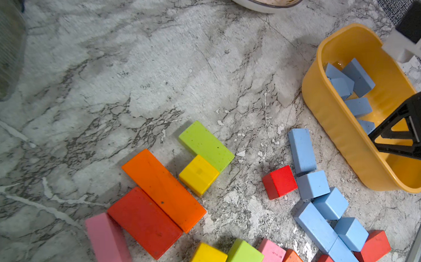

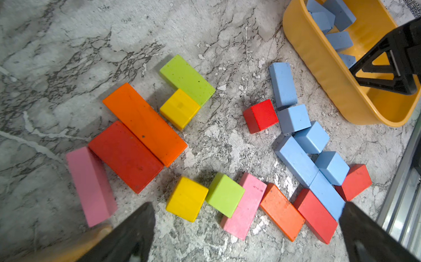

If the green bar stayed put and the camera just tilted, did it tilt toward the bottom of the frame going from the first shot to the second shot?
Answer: Yes.
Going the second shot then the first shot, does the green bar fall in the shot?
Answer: Yes.
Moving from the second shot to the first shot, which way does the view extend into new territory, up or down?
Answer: Up.
